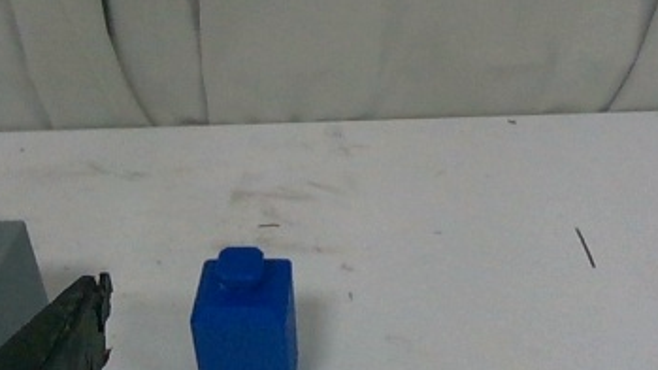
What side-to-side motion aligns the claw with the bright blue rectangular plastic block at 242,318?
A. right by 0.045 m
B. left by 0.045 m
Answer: B
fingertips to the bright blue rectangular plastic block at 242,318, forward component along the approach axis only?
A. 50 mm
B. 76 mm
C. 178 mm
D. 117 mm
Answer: C
